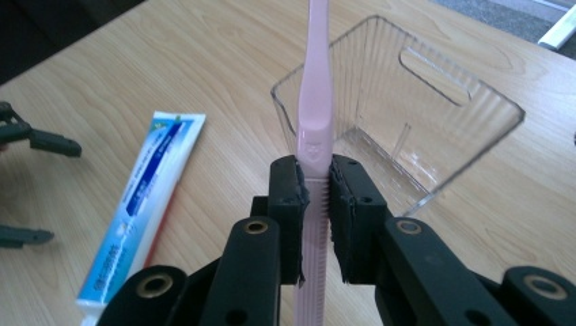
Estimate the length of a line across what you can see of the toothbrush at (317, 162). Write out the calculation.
True span ≈ 1.0 cm
Endpoints: (299, 162), (329, 163)
Apparent span = √((329 − 299)² + (163 − 162)²) = 30 px
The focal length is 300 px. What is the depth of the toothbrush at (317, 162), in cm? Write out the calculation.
Distance from the camera = focal length × true span ÷ apparent span = 300 × 1.0 ÷ 30 = 10.0 cm
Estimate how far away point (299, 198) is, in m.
0.079
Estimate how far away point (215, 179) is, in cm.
28.0
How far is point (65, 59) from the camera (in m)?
0.397
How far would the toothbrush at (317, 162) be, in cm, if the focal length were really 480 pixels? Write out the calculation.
Distance from the camera = focal length × true span ÷ apparent span = 480 × 1.0 ÷ 30 = 16.0 cm
